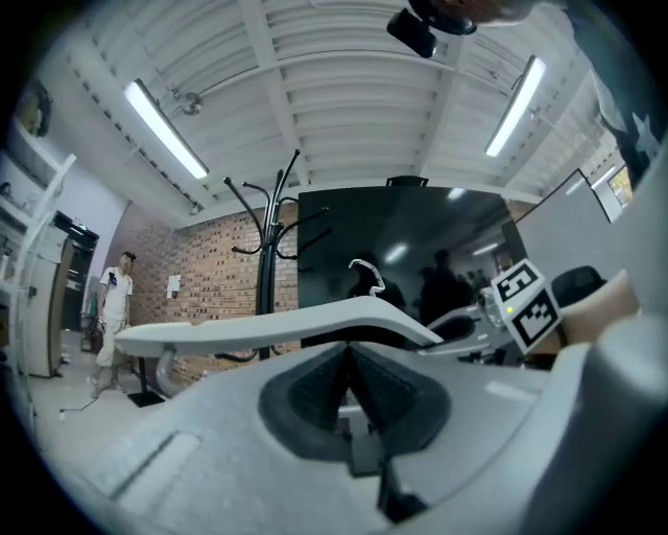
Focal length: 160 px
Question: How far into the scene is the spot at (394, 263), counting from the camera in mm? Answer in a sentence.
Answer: The photo places the spot at (394, 263) at a depth of 527 mm.

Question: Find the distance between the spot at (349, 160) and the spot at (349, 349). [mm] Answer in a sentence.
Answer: A string stretched from the spot at (349, 160) to the spot at (349, 349) would measure 1968 mm.

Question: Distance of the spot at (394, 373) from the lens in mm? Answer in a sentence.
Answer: The distance from the camera to the spot at (394, 373) is 63 mm.

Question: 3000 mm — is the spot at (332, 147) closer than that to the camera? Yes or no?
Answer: yes

